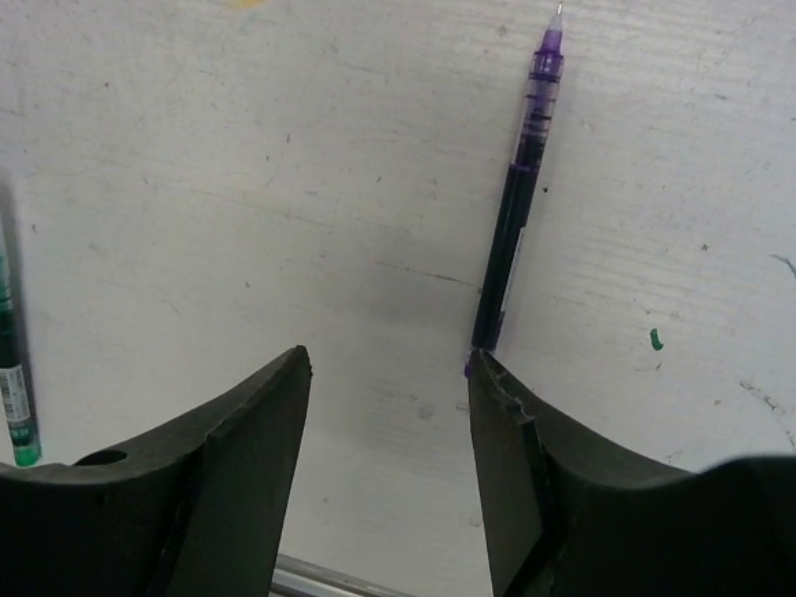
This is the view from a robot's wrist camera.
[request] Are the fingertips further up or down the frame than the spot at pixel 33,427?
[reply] In the frame, the fingertips appear further up.
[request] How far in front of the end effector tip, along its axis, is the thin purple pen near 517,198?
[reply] Something like 2.0 in.
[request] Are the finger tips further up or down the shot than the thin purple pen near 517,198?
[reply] In the shot, the finger tips appear further down.
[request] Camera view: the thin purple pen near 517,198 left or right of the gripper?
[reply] Right.
